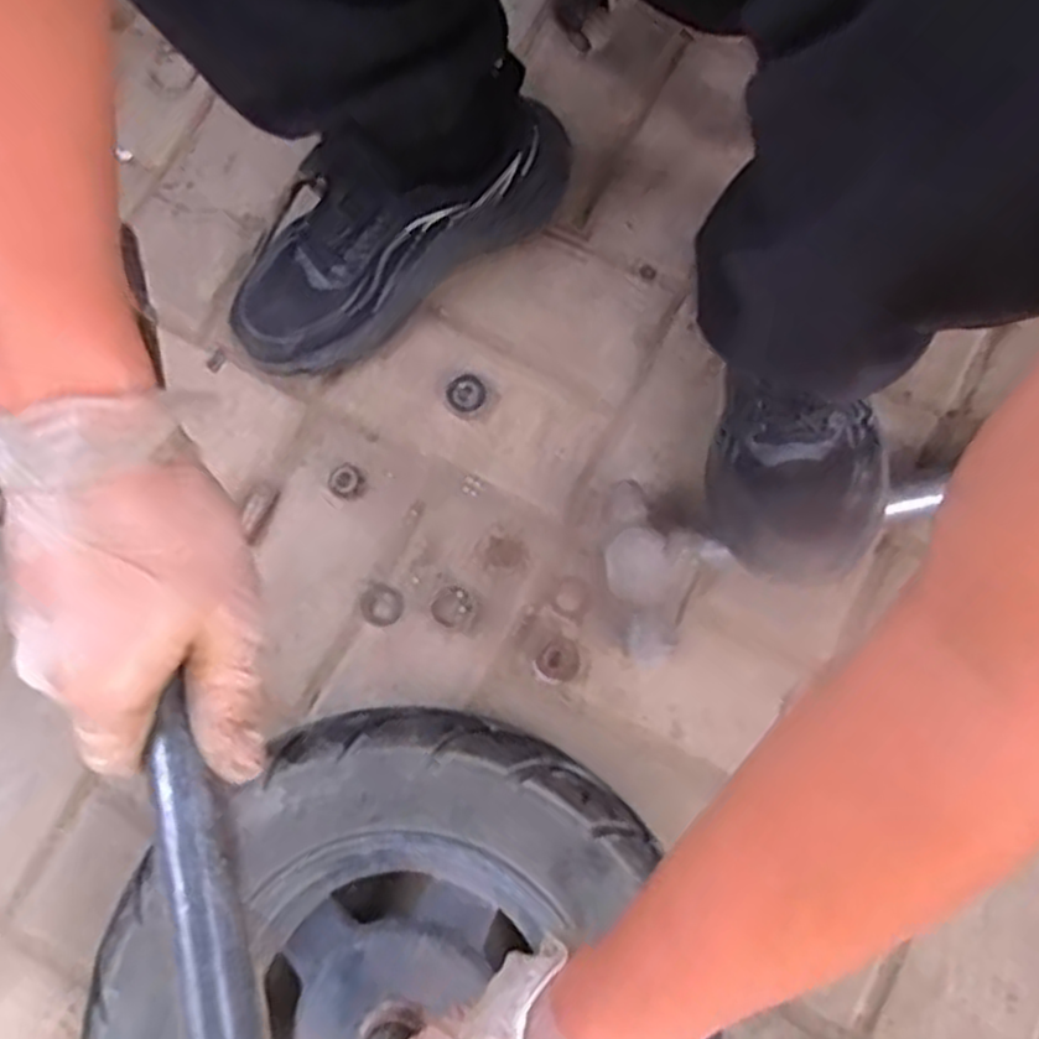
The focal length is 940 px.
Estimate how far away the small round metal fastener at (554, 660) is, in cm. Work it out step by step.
Edges: (534, 660), (581, 660)
Physical span ≈ 3.1 cm
Span in the image = 581 - 534 = 47 px
Distance from the camera = focal length · physical span / span in the image = 940 · 3.1 / 47 = 62.0 cm
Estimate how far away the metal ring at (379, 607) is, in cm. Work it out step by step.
Edges: (379, 582), (379, 627)
Physical span ≈ 3.1 cm
Span in the image = 627 - 582 = 45 px
Distance from the camera = focal length · physical span / span in the image = 940 · 3.1 / 45 = 64.8 cm
